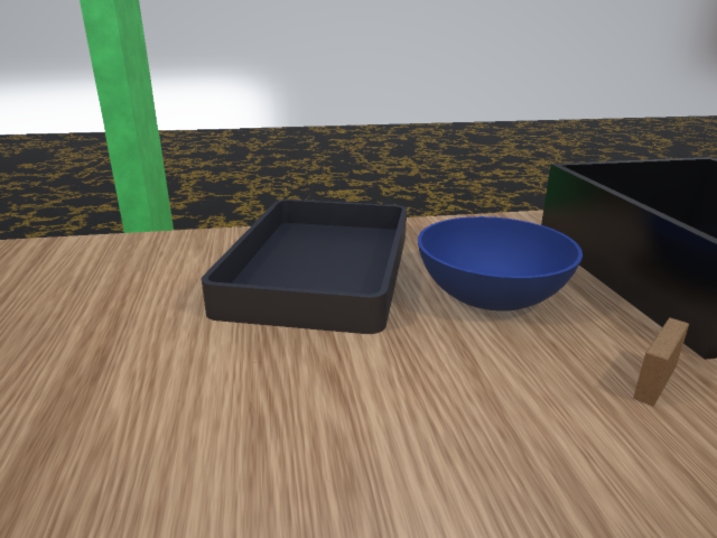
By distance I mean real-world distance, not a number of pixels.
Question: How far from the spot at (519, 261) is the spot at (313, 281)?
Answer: 191 millimeters

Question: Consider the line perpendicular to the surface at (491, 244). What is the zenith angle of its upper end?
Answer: 58 deg

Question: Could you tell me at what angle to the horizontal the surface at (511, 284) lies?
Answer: 77 deg

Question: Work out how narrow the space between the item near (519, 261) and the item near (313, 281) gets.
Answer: 21 millimeters

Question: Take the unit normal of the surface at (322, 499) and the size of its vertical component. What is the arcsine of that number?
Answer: 90 deg

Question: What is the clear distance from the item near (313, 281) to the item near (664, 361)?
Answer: 176 millimeters

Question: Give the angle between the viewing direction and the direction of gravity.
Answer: 65 deg

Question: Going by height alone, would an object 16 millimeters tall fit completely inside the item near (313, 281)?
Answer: Yes

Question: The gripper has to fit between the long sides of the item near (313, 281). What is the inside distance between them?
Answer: 138 millimeters

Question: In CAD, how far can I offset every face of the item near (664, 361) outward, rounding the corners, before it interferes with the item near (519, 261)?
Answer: 73 millimeters

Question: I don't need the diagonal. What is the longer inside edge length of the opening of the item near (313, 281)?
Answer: 210 millimeters

